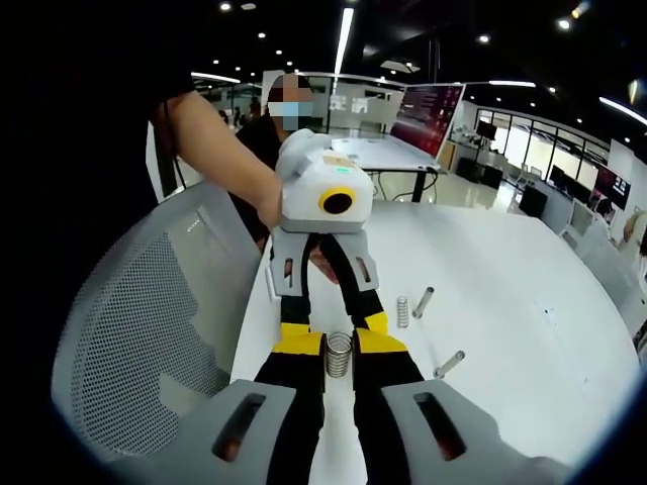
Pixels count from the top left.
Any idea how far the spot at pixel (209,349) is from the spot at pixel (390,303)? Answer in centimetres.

26.9 cm

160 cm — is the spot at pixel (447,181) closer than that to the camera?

nope

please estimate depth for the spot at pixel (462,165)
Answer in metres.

4.067 m

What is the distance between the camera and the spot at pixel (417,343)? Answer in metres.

0.253 m

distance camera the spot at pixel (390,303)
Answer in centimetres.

31.4 cm

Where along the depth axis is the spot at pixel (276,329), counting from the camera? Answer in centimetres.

26.1 cm

